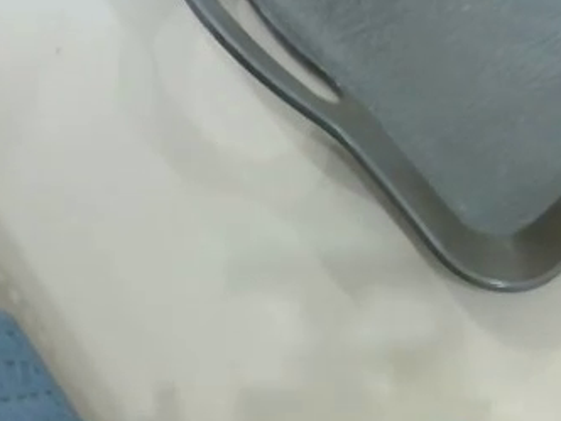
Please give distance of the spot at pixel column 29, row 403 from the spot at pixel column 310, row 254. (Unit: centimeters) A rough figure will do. Roughly 12 centimeters
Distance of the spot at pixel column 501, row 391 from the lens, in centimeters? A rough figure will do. Roughly 23 centimeters
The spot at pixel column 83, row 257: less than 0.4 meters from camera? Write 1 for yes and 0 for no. 1
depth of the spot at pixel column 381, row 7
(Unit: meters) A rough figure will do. Roughly 0.26 meters
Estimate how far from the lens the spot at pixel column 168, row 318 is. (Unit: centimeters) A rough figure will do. Roughly 25 centimeters
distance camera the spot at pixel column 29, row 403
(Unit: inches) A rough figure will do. Roughly 8 inches
